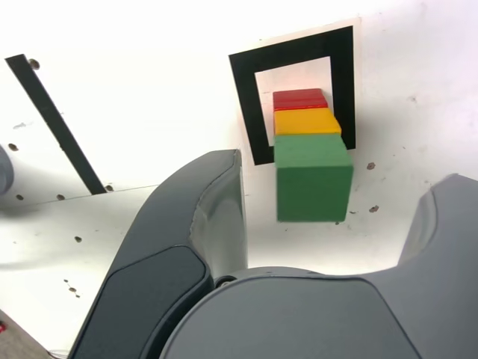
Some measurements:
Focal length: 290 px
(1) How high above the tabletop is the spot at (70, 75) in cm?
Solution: 0.0
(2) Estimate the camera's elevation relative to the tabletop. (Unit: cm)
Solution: 25.2
